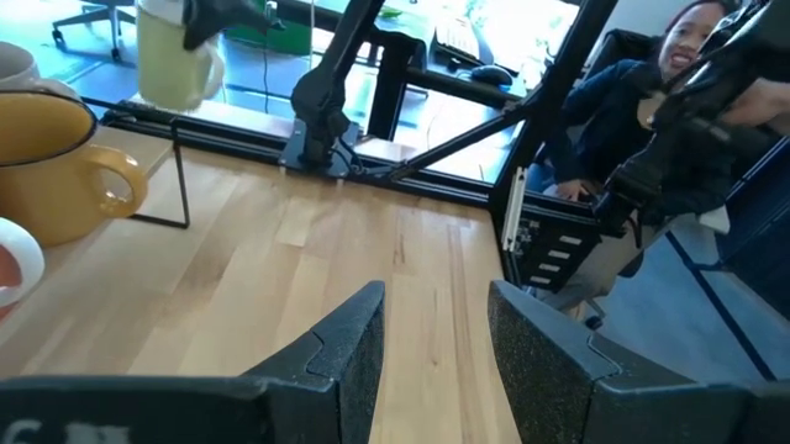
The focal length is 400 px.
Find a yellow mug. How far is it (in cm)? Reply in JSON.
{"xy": [58, 201], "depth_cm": 33.0}
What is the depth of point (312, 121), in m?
0.679
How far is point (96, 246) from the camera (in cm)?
53.7
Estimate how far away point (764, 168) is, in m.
2.322
